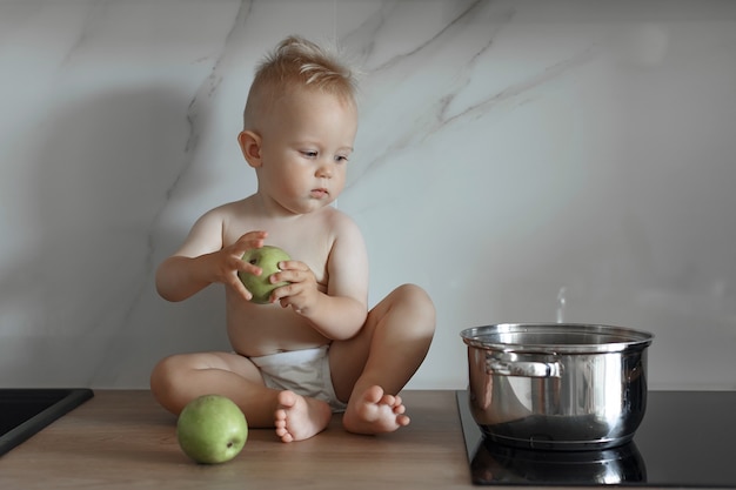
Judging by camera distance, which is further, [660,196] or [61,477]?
[660,196]

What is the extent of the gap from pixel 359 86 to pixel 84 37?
18.9 inches

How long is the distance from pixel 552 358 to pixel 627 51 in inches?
26.0

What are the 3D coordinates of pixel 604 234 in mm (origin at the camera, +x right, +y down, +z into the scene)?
(392, -18, 1508)

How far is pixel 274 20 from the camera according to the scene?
1529mm

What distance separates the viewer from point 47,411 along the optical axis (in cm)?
130

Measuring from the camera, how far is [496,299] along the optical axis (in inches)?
59.9

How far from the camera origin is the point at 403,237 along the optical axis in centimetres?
153

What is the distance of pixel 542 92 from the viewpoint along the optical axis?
1.51m

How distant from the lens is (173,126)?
1543mm

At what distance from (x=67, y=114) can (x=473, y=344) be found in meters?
0.85

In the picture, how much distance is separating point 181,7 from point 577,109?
0.68 meters

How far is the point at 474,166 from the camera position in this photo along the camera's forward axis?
4.98ft

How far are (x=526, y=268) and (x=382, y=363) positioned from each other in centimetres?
38

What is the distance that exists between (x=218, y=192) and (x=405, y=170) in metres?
0.32

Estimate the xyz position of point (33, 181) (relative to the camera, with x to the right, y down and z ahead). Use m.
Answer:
(-0.57, -0.11, 1.56)

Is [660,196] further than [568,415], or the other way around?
[660,196]

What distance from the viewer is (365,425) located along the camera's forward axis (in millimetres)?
1178

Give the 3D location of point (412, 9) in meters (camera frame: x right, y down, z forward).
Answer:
(0.07, -0.39, 1.51)

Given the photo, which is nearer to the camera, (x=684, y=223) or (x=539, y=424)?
(x=539, y=424)

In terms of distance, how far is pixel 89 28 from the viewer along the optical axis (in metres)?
1.55
